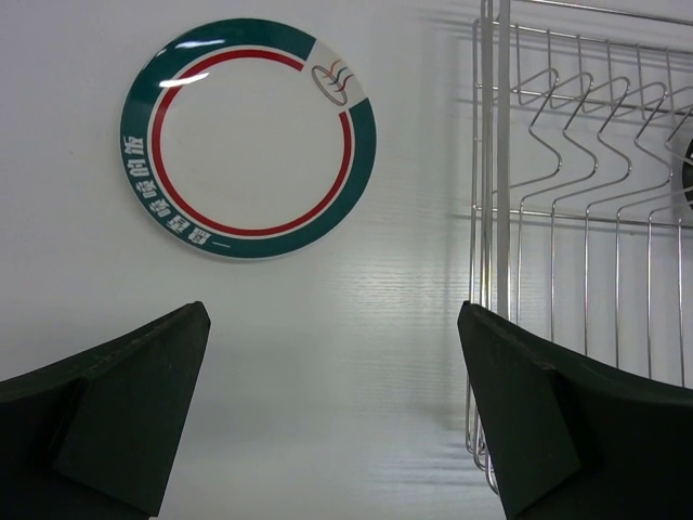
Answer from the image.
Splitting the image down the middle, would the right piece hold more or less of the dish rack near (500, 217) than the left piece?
More
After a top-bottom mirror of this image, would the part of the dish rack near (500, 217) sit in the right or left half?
Right
